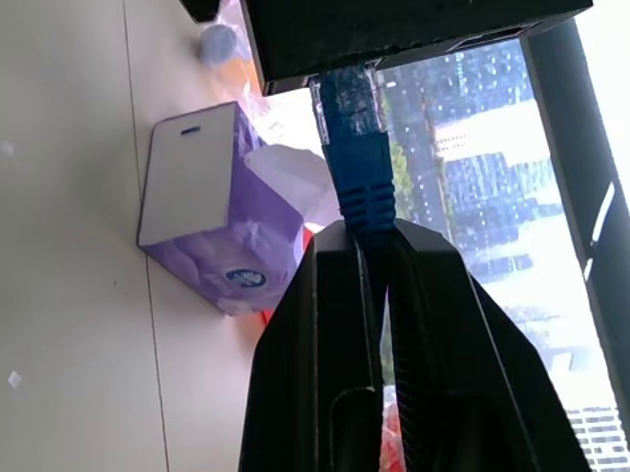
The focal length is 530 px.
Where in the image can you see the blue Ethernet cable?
(352, 158)

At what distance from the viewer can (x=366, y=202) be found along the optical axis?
8.6 centimetres

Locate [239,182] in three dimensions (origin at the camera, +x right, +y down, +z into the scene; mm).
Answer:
(-44, -31, 303)

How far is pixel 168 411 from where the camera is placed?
288 mm

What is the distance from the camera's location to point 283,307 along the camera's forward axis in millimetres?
71

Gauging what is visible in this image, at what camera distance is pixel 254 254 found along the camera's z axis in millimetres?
311

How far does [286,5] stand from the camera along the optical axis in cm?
7.4

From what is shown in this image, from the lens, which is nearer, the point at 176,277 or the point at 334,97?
the point at 334,97

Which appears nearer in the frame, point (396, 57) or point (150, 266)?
point (396, 57)

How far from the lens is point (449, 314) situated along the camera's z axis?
6.7 cm

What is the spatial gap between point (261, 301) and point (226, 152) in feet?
0.384

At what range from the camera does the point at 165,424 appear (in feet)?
0.926

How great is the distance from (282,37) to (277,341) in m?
0.043

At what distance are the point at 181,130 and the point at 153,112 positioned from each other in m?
0.045

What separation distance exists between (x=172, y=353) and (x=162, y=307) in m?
0.027

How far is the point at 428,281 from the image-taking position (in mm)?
72

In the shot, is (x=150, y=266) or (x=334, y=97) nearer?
(x=334, y=97)

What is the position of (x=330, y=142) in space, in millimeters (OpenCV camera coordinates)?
(2, -15, 84)
